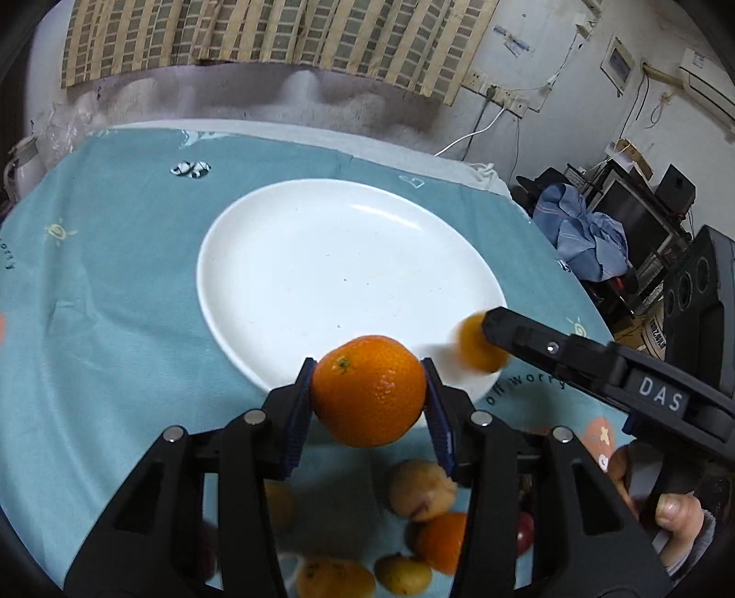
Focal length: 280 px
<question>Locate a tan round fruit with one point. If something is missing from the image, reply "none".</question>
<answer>(421, 488)</answer>
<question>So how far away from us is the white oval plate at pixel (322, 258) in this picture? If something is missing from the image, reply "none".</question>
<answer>242 millimeters</answer>
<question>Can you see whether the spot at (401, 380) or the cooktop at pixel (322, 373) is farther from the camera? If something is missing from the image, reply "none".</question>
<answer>none</answer>
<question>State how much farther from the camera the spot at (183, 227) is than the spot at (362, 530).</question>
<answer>99 millimeters</answer>
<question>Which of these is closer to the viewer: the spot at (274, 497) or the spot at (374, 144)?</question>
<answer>the spot at (274, 497)</answer>
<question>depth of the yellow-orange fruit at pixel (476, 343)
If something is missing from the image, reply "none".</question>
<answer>139 millimeters</answer>
